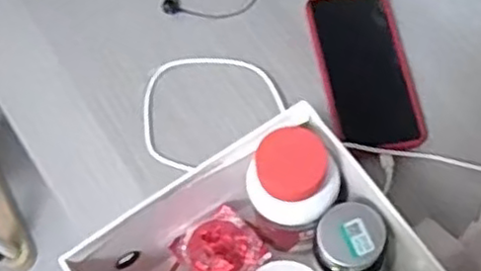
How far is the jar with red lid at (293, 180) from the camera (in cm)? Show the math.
Edge pixels: (291, 125), (291, 251)
Physical size ≈ 9.6 cm
Apparent size = 251 − 125 = 126 px
Focal length ≈ 690 px
Depth = focal length × physical size / apparent size = 690 × 9.6 / 126 = 52.6 cm
